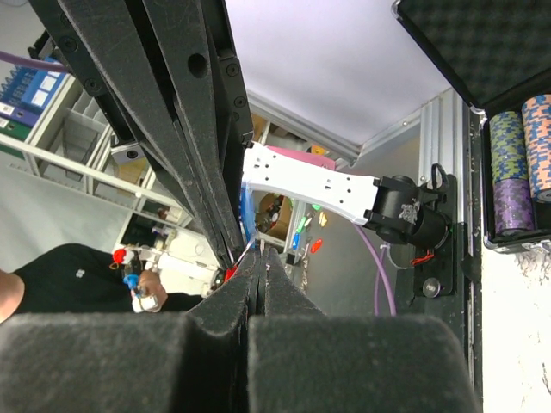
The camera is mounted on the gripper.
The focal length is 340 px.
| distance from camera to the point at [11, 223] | 216.3 cm |
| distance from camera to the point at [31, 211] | 221.5 cm |
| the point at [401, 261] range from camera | 58.6 cm |
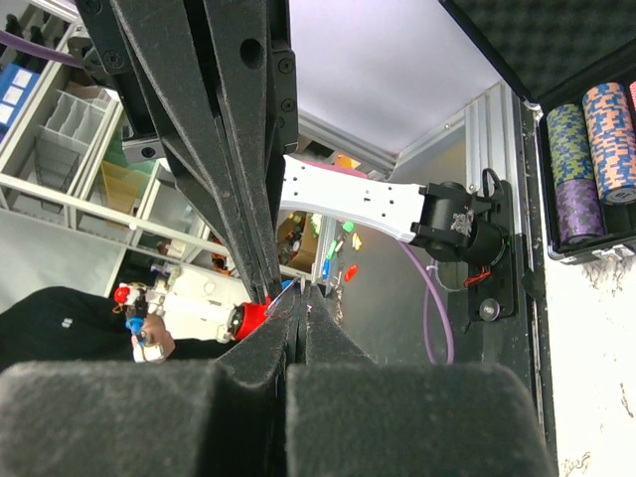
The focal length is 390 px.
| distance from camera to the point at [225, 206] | 12.7 cm |
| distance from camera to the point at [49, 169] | 192.3 cm |
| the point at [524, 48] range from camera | 47.6 cm |
